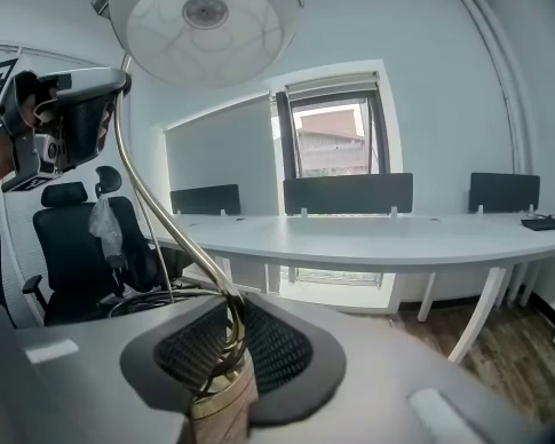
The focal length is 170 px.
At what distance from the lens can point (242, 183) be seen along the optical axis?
4.918 feet

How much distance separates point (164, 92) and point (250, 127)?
4.081 ft

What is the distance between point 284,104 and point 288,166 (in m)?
0.55

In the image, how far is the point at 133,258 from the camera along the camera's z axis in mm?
982

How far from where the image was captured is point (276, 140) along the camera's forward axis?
1.39 metres

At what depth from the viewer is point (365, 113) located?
1.26 metres

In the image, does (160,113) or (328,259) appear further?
(160,113)

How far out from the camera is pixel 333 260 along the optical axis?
588mm

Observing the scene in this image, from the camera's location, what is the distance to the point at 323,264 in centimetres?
60.5

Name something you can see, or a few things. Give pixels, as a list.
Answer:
- tall window [331, 143]

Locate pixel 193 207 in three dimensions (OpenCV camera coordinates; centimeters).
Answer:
(-78.9, -13.1, 150.9)

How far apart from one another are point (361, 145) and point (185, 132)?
5.721ft

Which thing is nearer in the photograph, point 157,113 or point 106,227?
point 106,227

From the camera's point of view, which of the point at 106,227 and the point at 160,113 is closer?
the point at 106,227

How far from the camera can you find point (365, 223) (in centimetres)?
95.0

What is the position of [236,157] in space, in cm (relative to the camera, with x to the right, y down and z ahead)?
(-36.2, -58.7, 146.3)

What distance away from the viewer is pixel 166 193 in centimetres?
175.4

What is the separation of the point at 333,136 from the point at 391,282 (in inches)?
54.55
